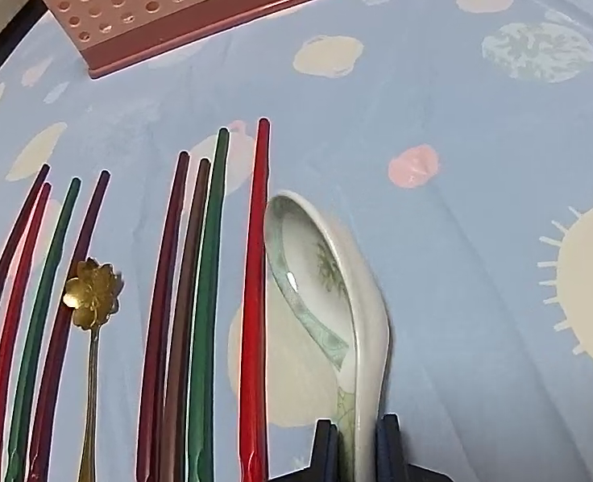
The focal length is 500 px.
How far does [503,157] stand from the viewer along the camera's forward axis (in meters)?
0.16

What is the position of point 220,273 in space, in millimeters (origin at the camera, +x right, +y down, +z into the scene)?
(-27, 11, 175)

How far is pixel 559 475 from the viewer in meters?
0.10

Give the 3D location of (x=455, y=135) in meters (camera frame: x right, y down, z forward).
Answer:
(0.058, -0.040, 0.177)

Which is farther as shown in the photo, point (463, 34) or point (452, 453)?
point (463, 34)

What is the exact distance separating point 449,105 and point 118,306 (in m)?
0.15

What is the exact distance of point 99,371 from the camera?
0.17 m

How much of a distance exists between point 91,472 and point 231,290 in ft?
0.26

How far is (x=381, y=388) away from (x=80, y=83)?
1.044 ft

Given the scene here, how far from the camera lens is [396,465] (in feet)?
0.28

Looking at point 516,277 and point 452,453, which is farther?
point 516,277

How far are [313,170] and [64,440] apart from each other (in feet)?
0.45

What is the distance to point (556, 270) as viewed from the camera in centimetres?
13.3

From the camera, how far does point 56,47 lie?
40.2cm

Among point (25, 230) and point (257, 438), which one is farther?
point (25, 230)

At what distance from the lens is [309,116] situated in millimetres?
210

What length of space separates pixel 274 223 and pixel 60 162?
16.8cm

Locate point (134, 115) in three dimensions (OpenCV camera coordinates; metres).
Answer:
(-0.091, -0.072, 0.266)

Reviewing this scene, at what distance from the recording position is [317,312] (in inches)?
5.90

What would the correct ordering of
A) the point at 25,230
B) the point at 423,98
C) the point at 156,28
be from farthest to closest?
the point at 156,28, the point at 25,230, the point at 423,98

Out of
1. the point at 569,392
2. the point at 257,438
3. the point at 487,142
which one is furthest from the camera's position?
the point at 487,142

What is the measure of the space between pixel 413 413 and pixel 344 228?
65 mm

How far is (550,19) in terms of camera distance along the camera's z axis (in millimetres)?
205
